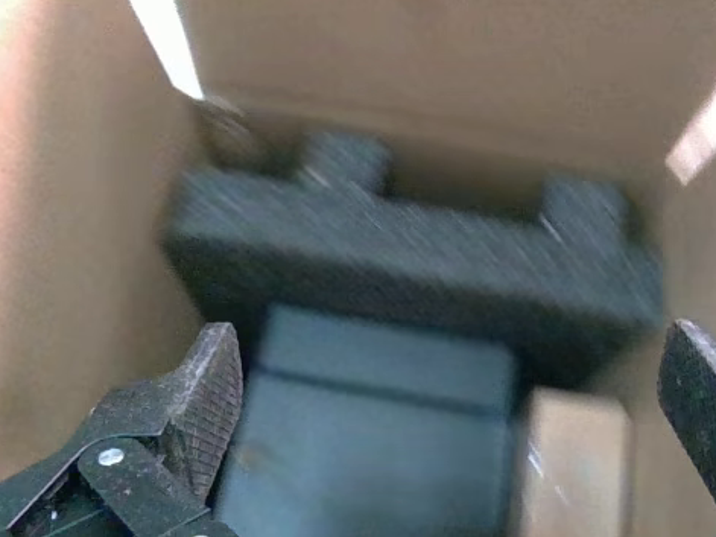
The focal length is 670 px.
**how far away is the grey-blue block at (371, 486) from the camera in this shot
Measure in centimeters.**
approx. 40.5 cm

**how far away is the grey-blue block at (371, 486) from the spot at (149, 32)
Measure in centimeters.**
approx. 28.0 cm

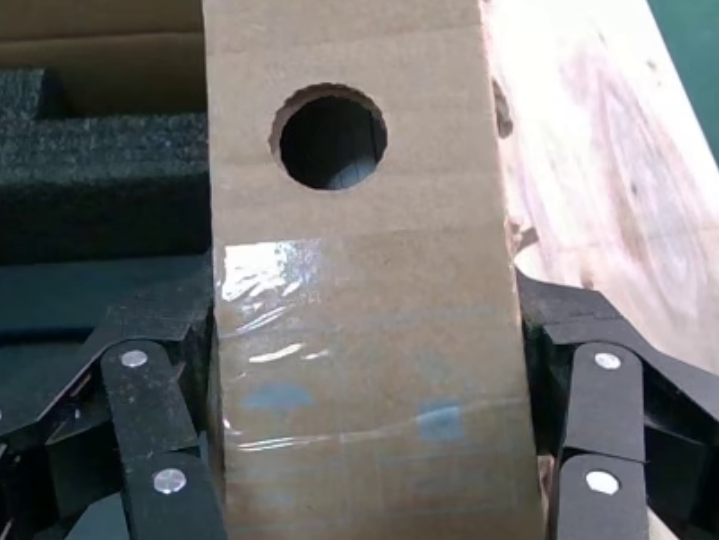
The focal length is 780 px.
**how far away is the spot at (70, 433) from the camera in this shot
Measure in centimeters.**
approx. 10.7 cm

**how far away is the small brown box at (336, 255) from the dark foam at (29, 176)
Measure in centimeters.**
approx. 30.1 cm

